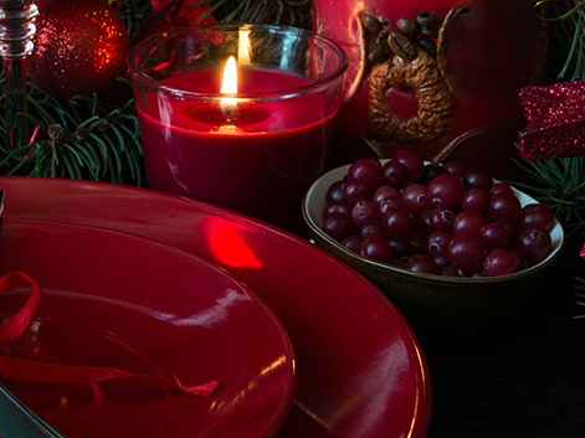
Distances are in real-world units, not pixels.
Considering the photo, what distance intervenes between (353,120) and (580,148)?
126mm

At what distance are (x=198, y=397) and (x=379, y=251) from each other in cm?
13

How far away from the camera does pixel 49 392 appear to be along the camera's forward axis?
0.40 metres

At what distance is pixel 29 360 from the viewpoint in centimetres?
39

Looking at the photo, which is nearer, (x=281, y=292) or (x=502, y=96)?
(x=281, y=292)

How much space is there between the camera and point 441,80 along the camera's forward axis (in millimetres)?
578

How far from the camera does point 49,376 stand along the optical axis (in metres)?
0.38

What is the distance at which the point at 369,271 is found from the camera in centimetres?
49

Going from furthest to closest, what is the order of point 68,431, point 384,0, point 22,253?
point 384,0
point 22,253
point 68,431

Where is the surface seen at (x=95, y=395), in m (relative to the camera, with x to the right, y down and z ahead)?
(-0.07, 0.06, 0.39)

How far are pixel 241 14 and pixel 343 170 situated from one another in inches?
8.0

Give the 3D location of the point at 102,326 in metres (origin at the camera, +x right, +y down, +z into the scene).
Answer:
(-0.07, 0.04, 0.44)

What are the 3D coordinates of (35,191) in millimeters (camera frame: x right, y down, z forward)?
(-118, -12, 508)

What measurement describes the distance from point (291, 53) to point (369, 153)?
7 centimetres

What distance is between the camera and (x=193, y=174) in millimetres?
557

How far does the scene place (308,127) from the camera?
0.55 metres

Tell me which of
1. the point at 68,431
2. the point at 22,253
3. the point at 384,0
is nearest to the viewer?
the point at 68,431

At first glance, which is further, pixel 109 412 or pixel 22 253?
pixel 22 253

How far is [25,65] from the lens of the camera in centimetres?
62

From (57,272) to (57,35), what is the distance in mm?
205

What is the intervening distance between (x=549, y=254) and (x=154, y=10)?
305 millimetres

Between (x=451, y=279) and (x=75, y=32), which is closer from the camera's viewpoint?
(x=451, y=279)

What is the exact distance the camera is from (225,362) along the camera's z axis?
0.40m
